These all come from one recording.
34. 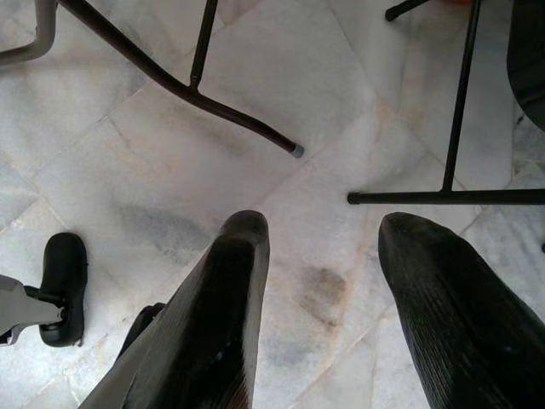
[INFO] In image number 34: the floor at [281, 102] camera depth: 685 millimetres
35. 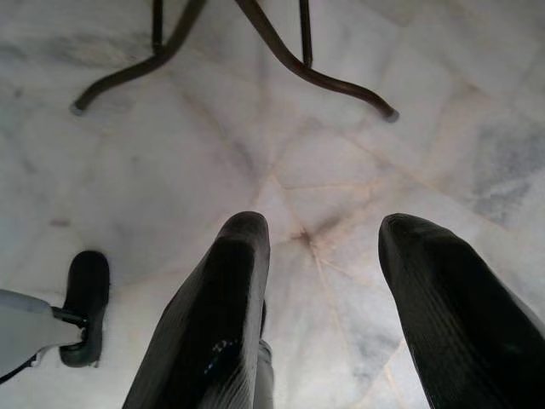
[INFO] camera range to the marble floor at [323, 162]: 684 millimetres
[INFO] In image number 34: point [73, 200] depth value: 628 millimetres
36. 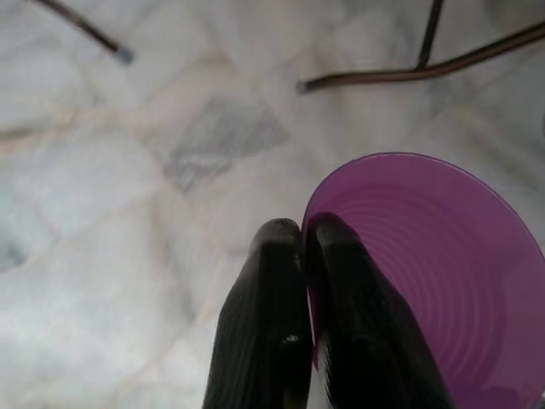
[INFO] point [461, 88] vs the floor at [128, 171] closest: the floor at [128, 171]
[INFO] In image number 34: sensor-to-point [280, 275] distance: 648 millimetres
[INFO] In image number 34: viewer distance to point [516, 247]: 690 millimetres
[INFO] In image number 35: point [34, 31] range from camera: 782 millimetres
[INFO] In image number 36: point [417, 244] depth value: 128 millimetres
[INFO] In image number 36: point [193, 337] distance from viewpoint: 610 millimetres
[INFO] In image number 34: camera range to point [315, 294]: 649 millimetres
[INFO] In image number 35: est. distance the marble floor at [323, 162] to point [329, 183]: 43 millimetres
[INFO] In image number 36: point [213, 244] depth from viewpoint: 648 millimetres
